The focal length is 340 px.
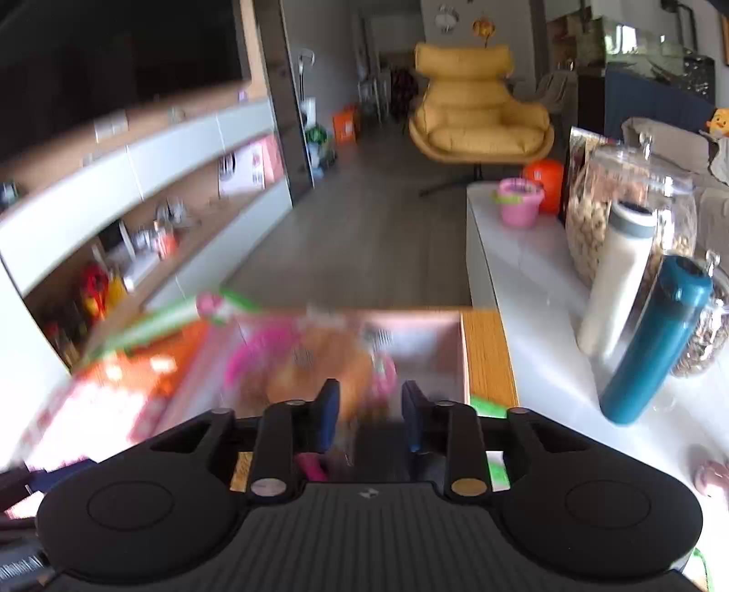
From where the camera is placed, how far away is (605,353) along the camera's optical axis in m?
0.401

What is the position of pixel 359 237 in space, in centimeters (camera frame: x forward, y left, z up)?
(168.1, 4.8, 35.0)

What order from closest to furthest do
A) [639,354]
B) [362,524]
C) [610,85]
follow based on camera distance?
[362,524], [639,354], [610,85]

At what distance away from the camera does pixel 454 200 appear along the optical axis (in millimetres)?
1918

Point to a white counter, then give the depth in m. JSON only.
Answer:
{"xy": [524, 255], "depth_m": 0.644}

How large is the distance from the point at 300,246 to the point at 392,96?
108.84 inches

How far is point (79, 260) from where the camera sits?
917mm

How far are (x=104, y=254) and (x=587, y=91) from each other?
2681 millimetres

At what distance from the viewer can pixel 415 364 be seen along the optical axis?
269 mm

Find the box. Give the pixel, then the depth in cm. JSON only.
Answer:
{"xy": [428, 337], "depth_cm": 25.4}

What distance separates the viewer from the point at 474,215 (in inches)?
32.46

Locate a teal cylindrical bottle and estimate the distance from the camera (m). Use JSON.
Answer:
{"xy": [656, 342], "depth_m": 0.247}

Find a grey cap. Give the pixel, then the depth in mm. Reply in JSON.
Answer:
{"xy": [633, 220], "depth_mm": 286}

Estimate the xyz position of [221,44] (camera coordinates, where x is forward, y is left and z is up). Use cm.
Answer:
(128.4, 79.2, 140.9)

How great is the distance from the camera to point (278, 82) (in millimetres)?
1780

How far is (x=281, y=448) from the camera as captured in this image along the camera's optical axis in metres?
0.070

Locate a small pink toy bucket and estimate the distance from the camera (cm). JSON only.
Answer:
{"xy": [520, 201], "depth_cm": 68.5}

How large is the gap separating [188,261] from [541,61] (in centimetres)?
495.8

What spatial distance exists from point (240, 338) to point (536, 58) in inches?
208.45

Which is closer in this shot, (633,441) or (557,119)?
(633,441)

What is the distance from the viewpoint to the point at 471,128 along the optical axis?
1.484 metres

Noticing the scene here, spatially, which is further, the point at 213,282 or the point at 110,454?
the point at 213,282
